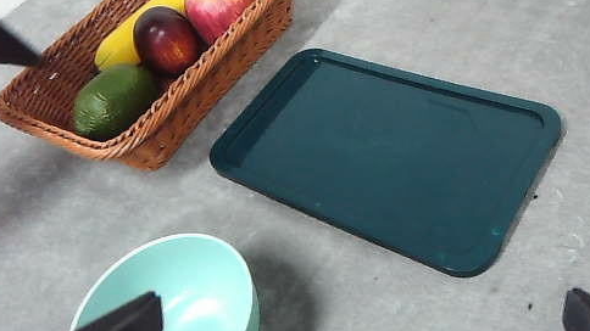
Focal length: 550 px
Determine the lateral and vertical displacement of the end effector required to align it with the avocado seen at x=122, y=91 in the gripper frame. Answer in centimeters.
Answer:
To line the gripper up with the avocado seen at x=122, y=91 in its own frame, it should move 21.4 cm to the left and 3.6 cm down.
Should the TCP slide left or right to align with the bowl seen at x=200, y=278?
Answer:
Left for the bowl seen at x=200, y=278.
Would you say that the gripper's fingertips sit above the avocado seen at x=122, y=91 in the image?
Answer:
No.
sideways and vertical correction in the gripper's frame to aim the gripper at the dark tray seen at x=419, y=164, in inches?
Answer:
In the gripper's own frame, pointing the fingers straight at the dark tray seen at x=419, y=164 calls for a shift of 1.8 in to the right and 3.0 in down.
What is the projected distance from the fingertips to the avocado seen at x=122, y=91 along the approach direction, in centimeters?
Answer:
Approx. 38.1 cm.
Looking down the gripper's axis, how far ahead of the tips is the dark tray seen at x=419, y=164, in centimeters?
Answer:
Close to 30.3 cm.
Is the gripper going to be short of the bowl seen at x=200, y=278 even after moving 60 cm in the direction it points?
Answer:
No.
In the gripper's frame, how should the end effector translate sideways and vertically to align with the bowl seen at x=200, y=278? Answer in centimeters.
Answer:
To center the bowl seen at x=200, y=278 on the tool axis, the gripper moves 11.7 cm to the left and 13.8 cm down.
